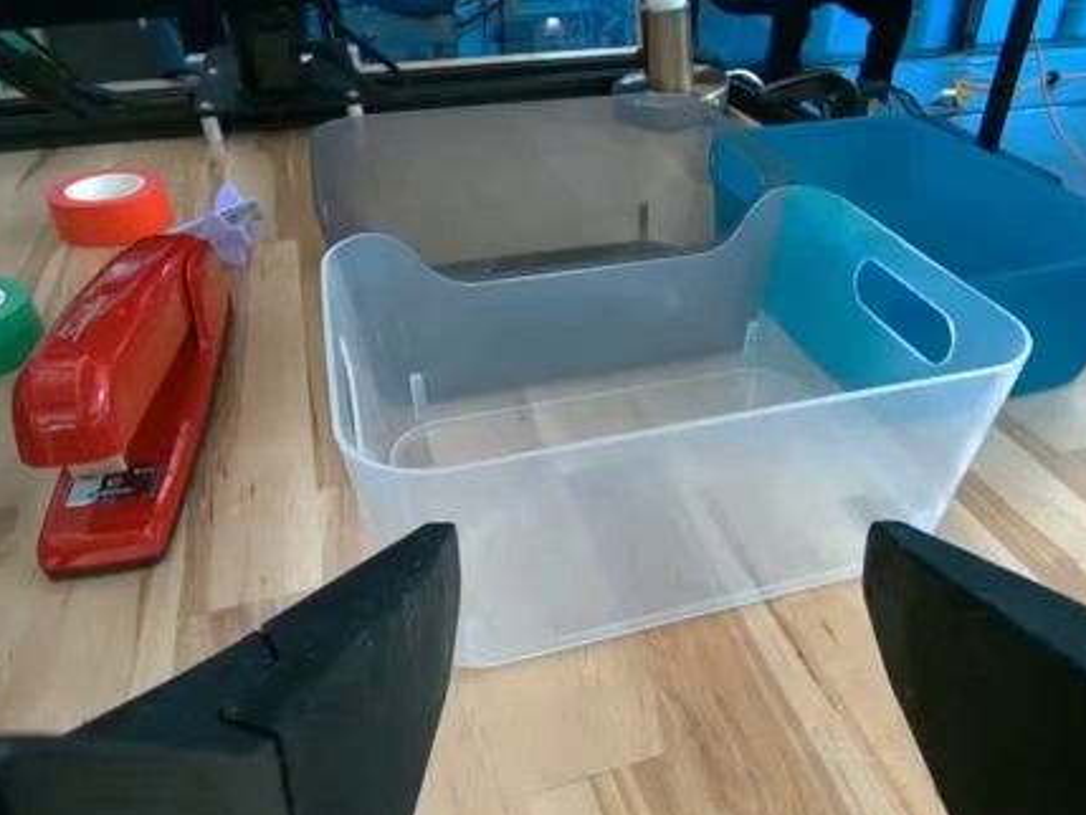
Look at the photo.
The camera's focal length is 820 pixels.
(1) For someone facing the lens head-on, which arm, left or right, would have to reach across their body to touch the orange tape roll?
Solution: left
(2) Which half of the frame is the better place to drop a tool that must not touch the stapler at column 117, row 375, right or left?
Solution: right
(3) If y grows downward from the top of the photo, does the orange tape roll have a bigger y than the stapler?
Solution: no
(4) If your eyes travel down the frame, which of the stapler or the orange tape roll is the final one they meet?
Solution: the stapler
